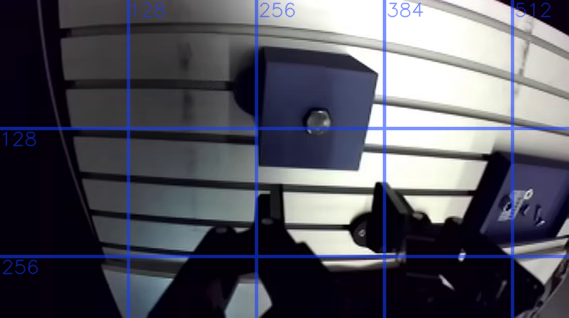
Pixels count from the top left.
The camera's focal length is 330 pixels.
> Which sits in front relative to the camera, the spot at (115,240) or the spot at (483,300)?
The spot at (483,300).
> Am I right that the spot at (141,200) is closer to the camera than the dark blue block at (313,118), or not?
No.
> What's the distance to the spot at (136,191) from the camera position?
31.8 cm.
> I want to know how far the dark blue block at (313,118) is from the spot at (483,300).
15.2 cm.
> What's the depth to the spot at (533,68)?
26.7 cm.
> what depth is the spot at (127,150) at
29.5 cm.
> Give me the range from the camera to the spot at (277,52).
23.2 cm.
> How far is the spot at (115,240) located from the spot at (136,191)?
8.5 cm.
